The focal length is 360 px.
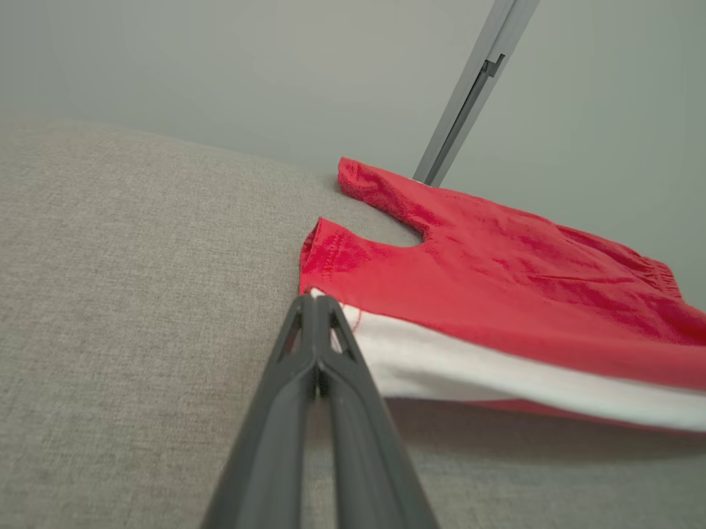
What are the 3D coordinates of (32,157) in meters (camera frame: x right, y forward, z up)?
(-0.224, 0.228, 0.075)

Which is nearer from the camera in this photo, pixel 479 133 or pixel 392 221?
pixel 392 221

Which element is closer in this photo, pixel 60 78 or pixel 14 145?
pixel 14 145

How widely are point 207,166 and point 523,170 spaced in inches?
22.05

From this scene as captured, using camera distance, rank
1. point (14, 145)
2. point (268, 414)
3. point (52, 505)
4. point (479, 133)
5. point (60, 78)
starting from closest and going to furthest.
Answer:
point (268, 414) → point (52, 505) → point (14, 145) → point (60, 78) → point (479, 133)

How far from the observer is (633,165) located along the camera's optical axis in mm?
675

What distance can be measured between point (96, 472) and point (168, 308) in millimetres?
72

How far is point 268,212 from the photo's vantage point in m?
0.26

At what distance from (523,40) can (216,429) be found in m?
0.60

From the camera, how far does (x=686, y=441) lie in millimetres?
207

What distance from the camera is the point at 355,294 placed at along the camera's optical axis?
7.96 inches

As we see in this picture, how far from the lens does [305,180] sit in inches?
12.53

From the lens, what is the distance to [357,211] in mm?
297

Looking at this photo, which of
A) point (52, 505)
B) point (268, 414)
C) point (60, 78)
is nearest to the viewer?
point (268, 414)

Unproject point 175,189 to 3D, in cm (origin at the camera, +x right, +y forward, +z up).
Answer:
(-12.6, 24.6, 5.3)

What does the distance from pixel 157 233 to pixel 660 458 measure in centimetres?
29.4

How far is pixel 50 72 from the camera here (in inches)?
16.42

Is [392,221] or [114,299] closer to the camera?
[114,299]

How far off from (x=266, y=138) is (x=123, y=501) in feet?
1.67

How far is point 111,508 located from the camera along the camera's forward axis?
105 millimetres

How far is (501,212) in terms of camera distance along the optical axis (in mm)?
332

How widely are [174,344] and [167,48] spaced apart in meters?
0.44

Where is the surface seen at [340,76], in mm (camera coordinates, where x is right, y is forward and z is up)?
(-18, 490, 258)
